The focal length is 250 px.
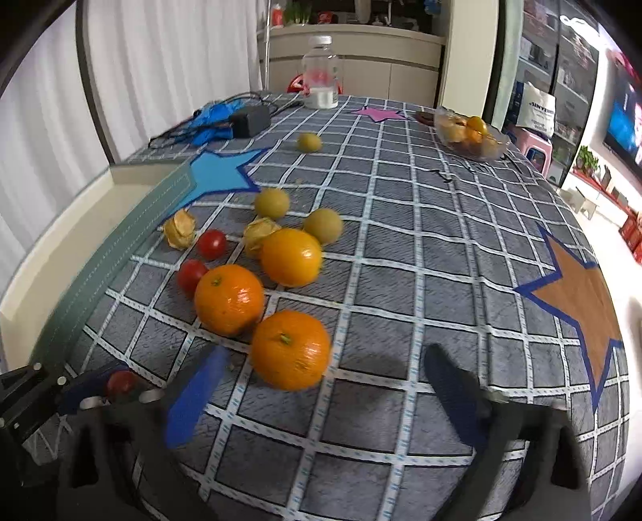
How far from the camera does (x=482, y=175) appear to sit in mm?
253

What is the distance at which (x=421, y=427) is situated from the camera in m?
0.099

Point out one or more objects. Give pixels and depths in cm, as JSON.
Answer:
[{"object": "lone yellow fruit", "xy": [308, 142], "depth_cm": 26.0}, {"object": "plastic bottle", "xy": [319, 78], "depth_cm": 36.4}]

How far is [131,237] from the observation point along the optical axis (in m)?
0.168

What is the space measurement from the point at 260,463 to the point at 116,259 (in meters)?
0.191

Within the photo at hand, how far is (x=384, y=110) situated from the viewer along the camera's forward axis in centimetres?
41.2

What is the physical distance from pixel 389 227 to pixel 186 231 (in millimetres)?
157

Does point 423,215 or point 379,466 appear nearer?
point 379,466

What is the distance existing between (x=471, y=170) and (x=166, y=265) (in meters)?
0.352

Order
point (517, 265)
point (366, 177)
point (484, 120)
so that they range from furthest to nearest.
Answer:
point (484, 120)
point (366, 177)
point (517, 265)

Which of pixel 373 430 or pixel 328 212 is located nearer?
pixel 373 430

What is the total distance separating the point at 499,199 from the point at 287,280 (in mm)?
252

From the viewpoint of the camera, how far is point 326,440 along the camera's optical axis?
0.321 ft

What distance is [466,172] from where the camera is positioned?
10.07 inches

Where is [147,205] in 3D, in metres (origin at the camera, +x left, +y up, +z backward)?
(0.160, 0.062, -0.177)

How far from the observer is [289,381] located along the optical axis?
0.320 feet

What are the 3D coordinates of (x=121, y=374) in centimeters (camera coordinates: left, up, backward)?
(11.2, -5.6, -9.5)

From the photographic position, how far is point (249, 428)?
100mm
